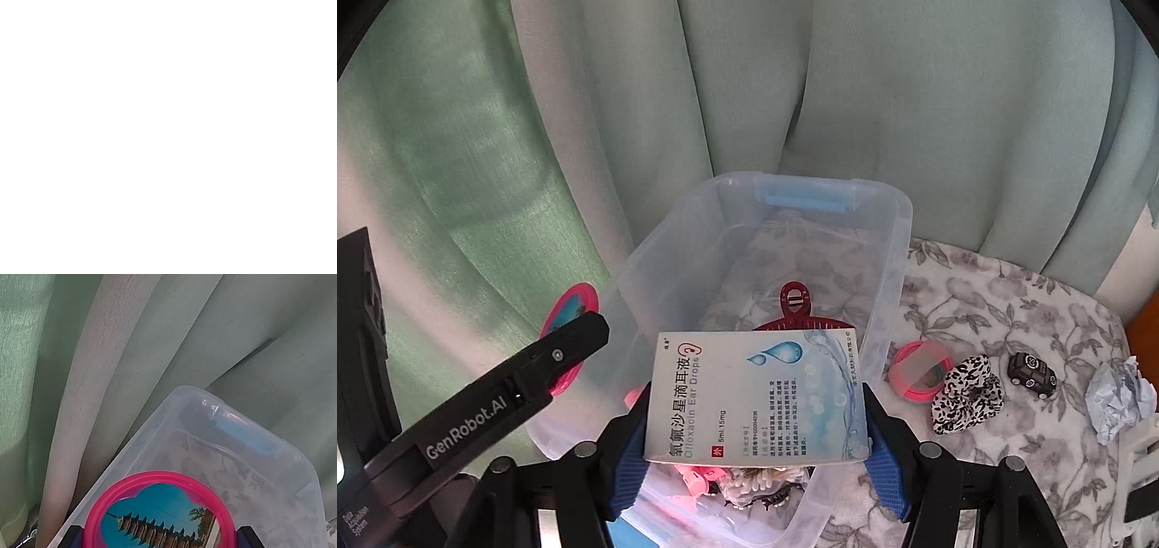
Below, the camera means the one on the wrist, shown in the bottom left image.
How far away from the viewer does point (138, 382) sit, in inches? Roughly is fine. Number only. 13
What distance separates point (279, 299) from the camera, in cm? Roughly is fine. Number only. 32
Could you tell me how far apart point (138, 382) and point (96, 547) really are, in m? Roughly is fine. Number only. 0.26
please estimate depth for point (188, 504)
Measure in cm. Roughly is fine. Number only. 12
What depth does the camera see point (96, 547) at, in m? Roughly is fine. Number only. 0.10
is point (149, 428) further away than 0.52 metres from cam no
